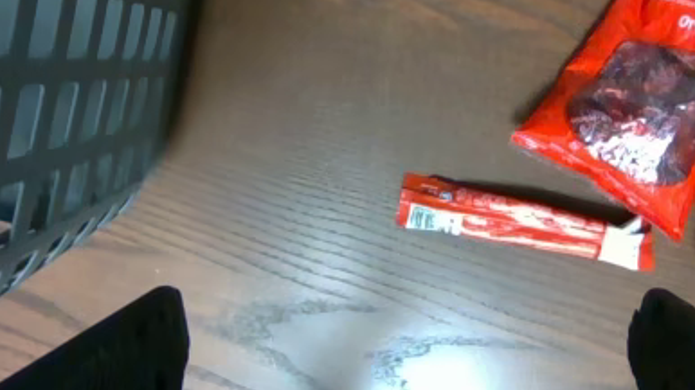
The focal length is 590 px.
<question>How far forward until the jaws are level with the basket at pixel (x=4, y=24), in millimetres? No need to be exact. Return JSON.</question>
<answer>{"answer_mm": 102}</answer>
<question>Compute the x-y correction (gripper frame, no approach) needed to point the gripper at the basket at pixel (x=4, y=24). Give it in millimetres. No need to be exact. Return JSON. Use signs: + is right and up.</question>
<answer>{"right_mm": -123, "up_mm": 18}</answer>
<question>Give the lateral move that would center the gripper on the red bag at pixel (x=672, y=69). Give it in millimetres. No need to be exact. Return JSON. Use signs: + is right.</question>
<answer>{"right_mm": 147}</answer>
<question>What's the along-axis gap between the gripper tips and the red bag at pixel (x=672, y=69), in millimetres? No need to be exact. Return JSON.</question>
<answer>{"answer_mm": 228}</answer>
